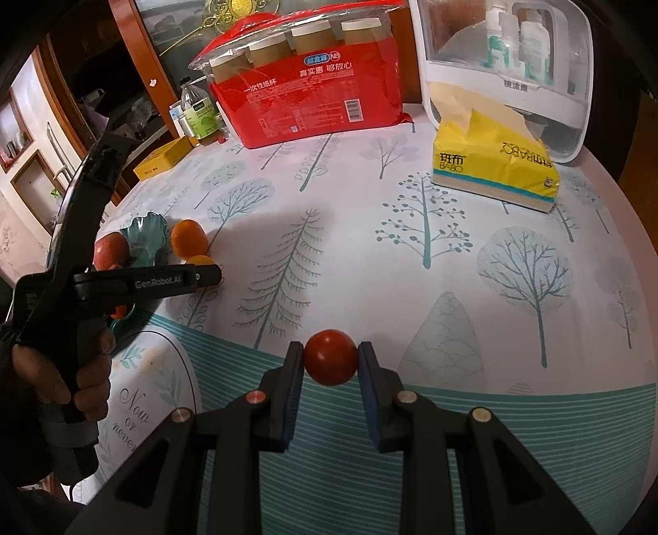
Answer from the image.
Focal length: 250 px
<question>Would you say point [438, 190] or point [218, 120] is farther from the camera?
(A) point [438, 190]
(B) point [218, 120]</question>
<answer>(B)</answer>
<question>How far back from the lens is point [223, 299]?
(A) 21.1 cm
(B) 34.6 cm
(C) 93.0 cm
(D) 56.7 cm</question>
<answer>(A)</answer>
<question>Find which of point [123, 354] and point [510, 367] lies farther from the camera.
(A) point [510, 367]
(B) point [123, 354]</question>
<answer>(B)</answer>
